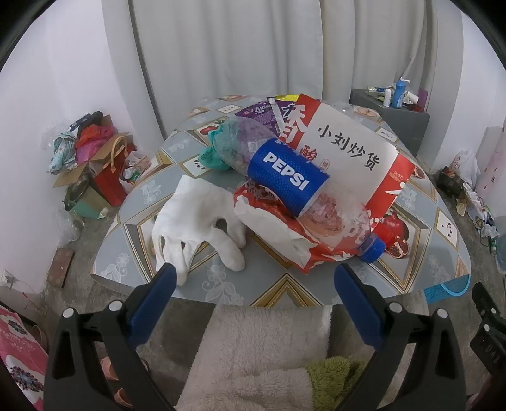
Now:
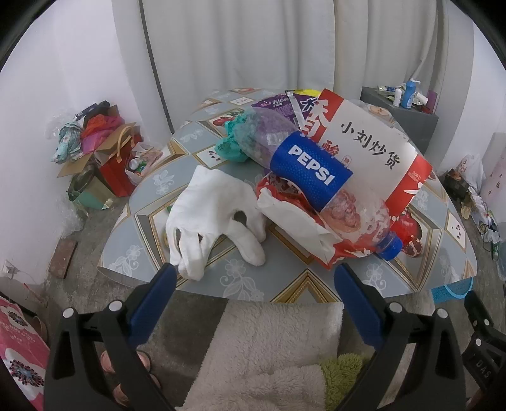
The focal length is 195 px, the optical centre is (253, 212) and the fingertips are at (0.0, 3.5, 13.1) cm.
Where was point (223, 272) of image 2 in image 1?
[204, 278]
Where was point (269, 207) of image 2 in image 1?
[244, 214]
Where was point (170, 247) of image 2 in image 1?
[156, 254]
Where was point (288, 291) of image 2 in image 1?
[267, 295]
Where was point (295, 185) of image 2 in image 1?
[272, 191]
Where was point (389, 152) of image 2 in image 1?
[368, 153]
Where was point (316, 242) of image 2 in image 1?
[290, 247]
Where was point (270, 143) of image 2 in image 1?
[251, 150]
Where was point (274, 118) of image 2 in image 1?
[253, 126]
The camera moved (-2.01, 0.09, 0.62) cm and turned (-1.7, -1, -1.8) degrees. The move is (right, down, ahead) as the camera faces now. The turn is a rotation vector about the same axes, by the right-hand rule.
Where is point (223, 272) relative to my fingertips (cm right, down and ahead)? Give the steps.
Match in image 1: (204, 278)
Lens distortion: too large to triangulate
Depth by eye ≈ 20.4 cm
Right of the camera ≈ -3.3 cm
Down from the camera ≈ 6.6 cm
Offset = (right, down, depth) − fingertips = (-3.3, 6.6, 20.4) − (0.0, 3.5, 13.1) = (-3.3, 3.1, 7.3) cm
Between the fingers? no
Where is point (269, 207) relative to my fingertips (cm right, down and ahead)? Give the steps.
Match in image 1: (244, 214)
Lens distortion: small
With the camera's turn undone = (244, 214) rotated by (1.7, 1, 1.8) degrees = (247, 208)
Shift in x = 247 − 269 = -22 px
Pixels from centre = 247 − 253 = -6 px
Depth = (focal length × move right − pixels from centre × move ahead) ÷ shift = (195 × (-2.01) − (-6) × 0.62) ÷ (-22) = (-391.95 − (-3.72)) ÷ (-22) = -388.23 ÷ (-22) = 17.6 cm
Right of the camera = (x − centre x) × depth ÷ focal length = (269 − 253) × 17.6 ÷ 195 = 1.4 cm
Down from the camera = (y − centre y) × depth ÷ focal length = (207 − 212) × 17.6 ÷ 195 = -0.5 cm
Offset = (right, down, depth) − fingertips = (1.4, -0.5, 17.6) − (0.0, 3.5, 13.1) = (1.4, -4.0, 4.5) cm
Between the fingers? no
